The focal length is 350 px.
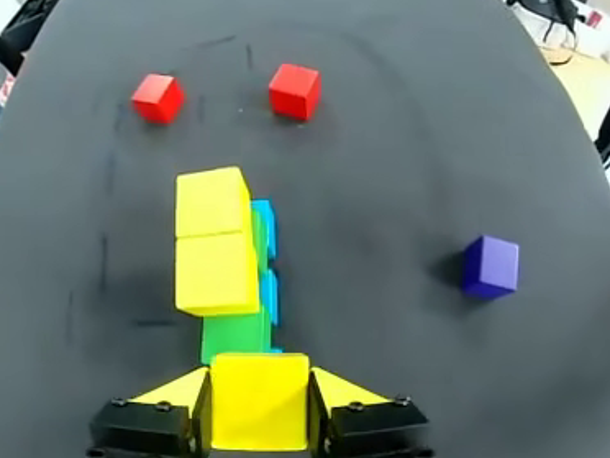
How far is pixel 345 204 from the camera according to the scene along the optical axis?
24.1cm

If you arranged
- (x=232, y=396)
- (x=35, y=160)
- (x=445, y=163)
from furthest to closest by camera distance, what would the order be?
(x=35, y=160) > (x=445, y=163) > (x=232, y=396)

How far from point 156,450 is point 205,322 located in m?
0.092

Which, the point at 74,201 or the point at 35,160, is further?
the point at 35,160

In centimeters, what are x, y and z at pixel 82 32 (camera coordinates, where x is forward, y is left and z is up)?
(34.8, 29.5, 28.1)

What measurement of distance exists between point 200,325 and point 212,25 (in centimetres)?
30.7

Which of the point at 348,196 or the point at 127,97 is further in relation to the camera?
the point at 127,97

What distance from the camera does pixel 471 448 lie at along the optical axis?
17.9 cm

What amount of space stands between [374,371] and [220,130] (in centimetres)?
21.3

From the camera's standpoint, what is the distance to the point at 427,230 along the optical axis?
0.763 feet

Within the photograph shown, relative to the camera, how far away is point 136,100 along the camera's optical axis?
24.9 cm

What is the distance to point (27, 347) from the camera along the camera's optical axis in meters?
0.206

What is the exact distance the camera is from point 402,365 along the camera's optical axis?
20.2 centimetres

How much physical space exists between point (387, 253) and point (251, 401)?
0.491 feet

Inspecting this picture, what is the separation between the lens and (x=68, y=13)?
378mm

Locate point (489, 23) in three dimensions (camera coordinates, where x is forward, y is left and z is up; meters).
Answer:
(0.317, -0.229, 0.243)

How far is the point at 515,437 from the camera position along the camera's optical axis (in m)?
0.179

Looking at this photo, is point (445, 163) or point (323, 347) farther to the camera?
point (445, 163)

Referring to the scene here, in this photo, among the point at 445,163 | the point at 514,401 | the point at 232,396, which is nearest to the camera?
the point at 232,396

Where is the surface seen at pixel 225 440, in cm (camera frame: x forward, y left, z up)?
(9.9, 2.5, -7.2)

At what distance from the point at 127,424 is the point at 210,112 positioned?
0.844ft

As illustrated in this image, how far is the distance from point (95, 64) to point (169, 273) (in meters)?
0.280

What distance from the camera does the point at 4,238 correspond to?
0.791ft
